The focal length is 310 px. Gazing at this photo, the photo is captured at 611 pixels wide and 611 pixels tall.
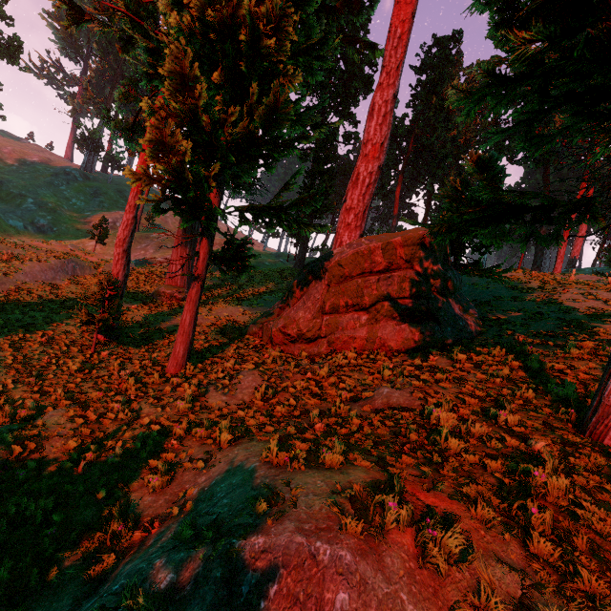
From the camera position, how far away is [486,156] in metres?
15.7

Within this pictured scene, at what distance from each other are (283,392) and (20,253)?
84.4ft

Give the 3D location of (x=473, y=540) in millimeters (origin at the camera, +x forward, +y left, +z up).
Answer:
(3482, -1910, -2683)

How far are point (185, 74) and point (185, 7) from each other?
3.75 metres

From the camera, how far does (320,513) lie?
362 centimetres

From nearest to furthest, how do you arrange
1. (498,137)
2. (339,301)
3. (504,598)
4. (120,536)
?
(504,598)
(120,536)
(498,137)
(339,301)

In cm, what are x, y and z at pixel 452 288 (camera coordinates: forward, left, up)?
(1372, -662, 75)

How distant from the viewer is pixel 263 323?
53.3 feet

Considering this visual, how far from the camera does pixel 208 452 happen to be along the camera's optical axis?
20.8ft

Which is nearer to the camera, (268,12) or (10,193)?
(268,12)

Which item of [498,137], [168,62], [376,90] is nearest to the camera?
[498,137]

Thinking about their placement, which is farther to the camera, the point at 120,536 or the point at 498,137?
the point at 498,137

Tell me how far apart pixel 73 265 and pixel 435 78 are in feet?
134

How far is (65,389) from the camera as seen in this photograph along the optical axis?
10.6 meters

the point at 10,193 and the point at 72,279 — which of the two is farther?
the point at 10,193

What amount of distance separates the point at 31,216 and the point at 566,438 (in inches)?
2423

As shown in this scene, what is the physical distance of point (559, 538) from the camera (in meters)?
3.64

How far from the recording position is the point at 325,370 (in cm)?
1062

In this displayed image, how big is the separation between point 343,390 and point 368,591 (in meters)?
6.56

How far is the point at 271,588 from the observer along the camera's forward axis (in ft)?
10.1

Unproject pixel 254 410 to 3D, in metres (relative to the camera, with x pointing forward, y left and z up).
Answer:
(8.60, 1.44, -2.97)

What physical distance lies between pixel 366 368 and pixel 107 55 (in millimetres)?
88579

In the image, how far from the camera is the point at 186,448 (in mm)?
7000
